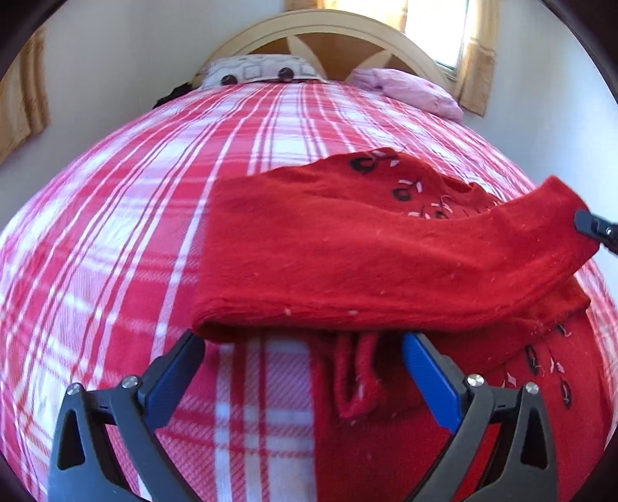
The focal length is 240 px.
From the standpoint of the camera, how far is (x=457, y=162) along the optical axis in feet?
1.15

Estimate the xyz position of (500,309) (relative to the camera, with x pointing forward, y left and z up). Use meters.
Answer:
(0.099, -0.115, -0.027)

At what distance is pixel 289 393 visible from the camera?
0.10 m

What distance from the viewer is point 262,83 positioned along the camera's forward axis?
2.563 ft

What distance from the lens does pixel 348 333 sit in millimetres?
107

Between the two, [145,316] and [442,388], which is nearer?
[442,388]

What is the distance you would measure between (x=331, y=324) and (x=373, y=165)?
0.606 feet

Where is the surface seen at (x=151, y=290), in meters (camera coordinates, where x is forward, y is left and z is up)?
(0.125, 0.093, -0.017)

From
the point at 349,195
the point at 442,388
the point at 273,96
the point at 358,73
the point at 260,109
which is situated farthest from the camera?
the point at 358,73

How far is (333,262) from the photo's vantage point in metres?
0.12

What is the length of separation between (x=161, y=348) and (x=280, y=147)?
0.808 ft

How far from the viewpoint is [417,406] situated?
8.8 centimetres

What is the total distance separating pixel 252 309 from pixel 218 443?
6.4 cm

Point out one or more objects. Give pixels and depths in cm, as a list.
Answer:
- plaid bedspread [115,231]: 15.6 cm
- red sweater [367,254]: 11.8 cm

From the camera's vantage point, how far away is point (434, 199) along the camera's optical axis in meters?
0.21

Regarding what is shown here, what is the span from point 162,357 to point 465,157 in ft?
1.93

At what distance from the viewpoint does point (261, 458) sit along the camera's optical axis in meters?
0.07

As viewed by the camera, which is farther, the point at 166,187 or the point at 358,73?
the point at 358,73
